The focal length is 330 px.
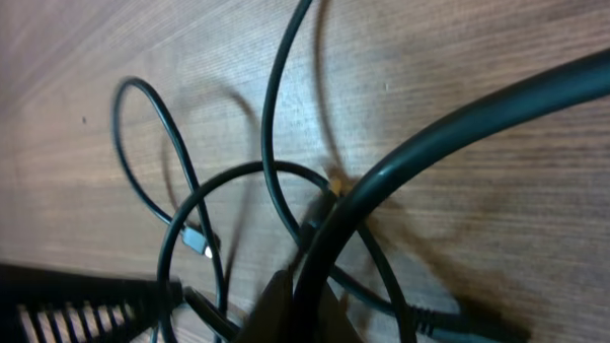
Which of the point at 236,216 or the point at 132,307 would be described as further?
the point at 236,216

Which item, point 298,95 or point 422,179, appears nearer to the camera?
point 422,179

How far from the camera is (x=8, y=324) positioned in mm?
113

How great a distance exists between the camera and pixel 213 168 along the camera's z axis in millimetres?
222

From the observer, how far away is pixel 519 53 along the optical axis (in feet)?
0.393

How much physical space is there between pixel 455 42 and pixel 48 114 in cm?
43.7

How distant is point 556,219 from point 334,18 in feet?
0.413

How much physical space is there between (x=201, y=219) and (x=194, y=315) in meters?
0.086

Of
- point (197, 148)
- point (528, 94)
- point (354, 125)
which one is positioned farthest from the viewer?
point (197, 148)

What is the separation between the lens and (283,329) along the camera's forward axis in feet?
0.211

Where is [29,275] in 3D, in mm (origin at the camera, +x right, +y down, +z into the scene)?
(-100, 38, 117)

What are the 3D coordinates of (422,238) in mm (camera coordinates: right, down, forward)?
(52, 30, 148)

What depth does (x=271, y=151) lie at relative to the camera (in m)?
0.171

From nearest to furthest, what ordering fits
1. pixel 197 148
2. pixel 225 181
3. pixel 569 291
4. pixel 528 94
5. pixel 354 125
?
pixel 528 94 < pixel 569 291 < pixel 354 125 < pixel 225 181 < pixel 197 148

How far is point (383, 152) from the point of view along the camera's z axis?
153 mm

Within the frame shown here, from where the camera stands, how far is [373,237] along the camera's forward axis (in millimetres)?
157

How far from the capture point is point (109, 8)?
0.903 feet

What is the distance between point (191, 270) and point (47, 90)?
0.297m

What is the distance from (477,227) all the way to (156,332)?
26.9 cm

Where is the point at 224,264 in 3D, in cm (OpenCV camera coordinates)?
(-5.6, 6.4, 22.7)

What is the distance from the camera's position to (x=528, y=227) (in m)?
0.125

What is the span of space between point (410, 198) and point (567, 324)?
0.071m

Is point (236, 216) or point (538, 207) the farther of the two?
point (236, 216)
